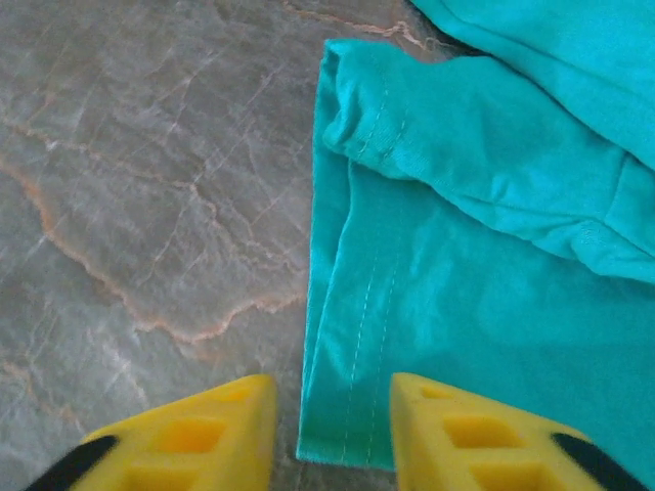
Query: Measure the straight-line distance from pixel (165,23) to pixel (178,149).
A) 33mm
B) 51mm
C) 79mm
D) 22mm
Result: B
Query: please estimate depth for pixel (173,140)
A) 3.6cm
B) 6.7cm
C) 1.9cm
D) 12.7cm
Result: D
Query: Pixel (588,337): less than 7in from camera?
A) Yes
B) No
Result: A
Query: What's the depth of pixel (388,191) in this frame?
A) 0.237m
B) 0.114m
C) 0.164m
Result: B
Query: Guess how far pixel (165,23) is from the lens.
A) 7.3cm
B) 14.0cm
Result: B
